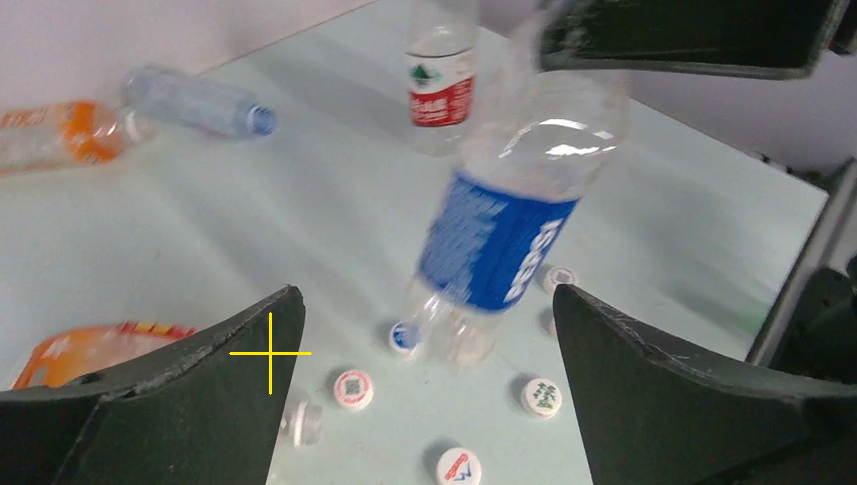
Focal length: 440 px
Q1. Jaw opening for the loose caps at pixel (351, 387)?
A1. 3 centimetres

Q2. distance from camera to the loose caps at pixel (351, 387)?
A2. 33 centimetres

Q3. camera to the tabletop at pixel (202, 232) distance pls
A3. 43 centimetres

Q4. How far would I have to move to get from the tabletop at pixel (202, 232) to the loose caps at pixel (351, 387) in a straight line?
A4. 23 centimetres

